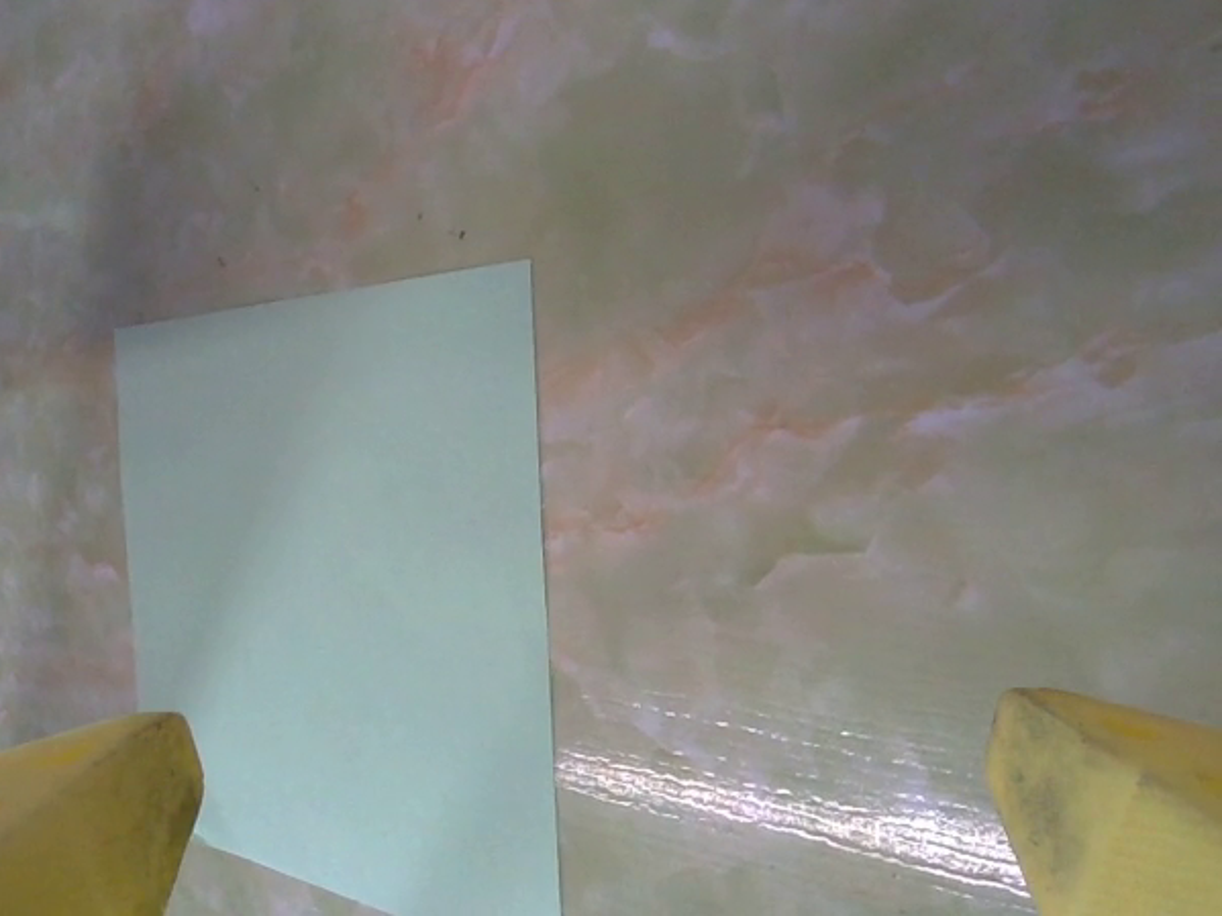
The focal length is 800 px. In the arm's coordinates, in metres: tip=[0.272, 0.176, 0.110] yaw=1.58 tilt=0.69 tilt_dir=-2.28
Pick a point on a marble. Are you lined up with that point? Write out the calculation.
Marble: pixel (861, 207)
Where the gripper would land if lowered vertically: (822, 586)
Gap right in the picture ≈ 0.011 m
Gap up in the picture ≈ 0.082 m
Picture right, in the arm's axes = (cos(yaw), sin(yaw)) = (cos(1.58), sin(1.58)) = (-0.009, 1.000)
Picture up, in the arm's axes = (-sin(yaw), cos(yaw)) = (-1.000, -0.009)
Move = gap right × picture right + gap up × picture up = 0.011 × (-0.009, 1.000) + 0.082 × (-1.000, -0.009) = (-0.082, 0.010) m
Target = tip + move = (0.272, 0.176) + (-0.082, 0.010) = (0.190, 0.186) m
Length of the move = √((-0.082)² + 0.010²) = 0.083 m
Lined up (within 0.02 m)? 0.083 ≥ 0.02, so no
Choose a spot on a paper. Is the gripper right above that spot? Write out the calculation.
Paper: pixel (331, 451)
Where the gripper would land if lowered vertically: (822, 586)
Gap right in the picture ≈ -0.153 m
Gap up in the picture ≈ 0.030 m
Picture right, in the arm's axes = (cos(yaw), sin(yaw)) = (cos(1.58), sin(1.58)) = (-0.009, 1.000)
Picture up, in the arm's axes = (-sin(yaw), cos(yaw)) = (-1.000, -0.009)
Move = gap right × picture right + gap up × picture up = -0.153 × (-0.009, 1.000) + 0.030 × (-1.000, -0.009) = (-0.029, -0.153) m
Target = tip + move = (0.272, 0.176) + (-0.029, -0.153) = (0.243, 0.023) m
Length of the move = √((-0.029)² + (-0.153)²) = 0.156 m
Lined up (within 0.02 m)? 0.156 ≥ 0.02, so no
